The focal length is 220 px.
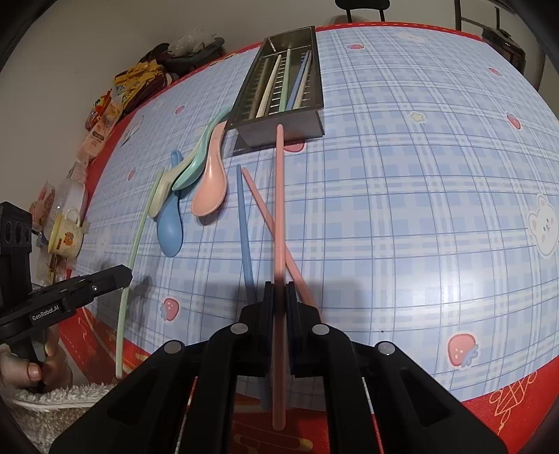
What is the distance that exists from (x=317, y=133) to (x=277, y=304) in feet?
0.524

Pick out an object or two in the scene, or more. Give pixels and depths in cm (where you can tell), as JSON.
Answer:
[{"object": "blue plaid cloth", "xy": [419, 209], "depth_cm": 13.8}, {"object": "pink chopstick", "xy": [279, 209], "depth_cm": 15.3}, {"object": "blue chopstick", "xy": [244, 223], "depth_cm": 19.1}, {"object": "metal utensil box", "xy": [314, 115], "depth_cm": 16.9}, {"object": "small cup", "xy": [66, 234]}]

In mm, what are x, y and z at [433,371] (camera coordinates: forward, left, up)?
(94, -106, -95)

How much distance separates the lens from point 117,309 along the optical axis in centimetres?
22.6

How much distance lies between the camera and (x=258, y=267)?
17.2 cm

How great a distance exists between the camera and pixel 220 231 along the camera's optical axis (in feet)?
0.652

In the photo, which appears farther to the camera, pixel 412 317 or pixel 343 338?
pixel 412 317

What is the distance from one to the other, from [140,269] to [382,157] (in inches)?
11.67

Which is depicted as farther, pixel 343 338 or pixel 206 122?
pixel 206 122

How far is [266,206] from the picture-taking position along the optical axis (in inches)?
7.39

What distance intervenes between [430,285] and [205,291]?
18.3 centimetres

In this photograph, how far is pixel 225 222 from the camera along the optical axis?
0.656 feet

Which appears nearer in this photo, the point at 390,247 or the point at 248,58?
the point at 390,247

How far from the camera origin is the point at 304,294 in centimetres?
14.8

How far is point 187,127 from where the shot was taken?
1.007 feet

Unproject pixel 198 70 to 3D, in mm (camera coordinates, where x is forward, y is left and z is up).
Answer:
(436, 218, 446)

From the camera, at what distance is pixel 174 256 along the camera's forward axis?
0.212 meters

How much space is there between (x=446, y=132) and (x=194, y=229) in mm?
278
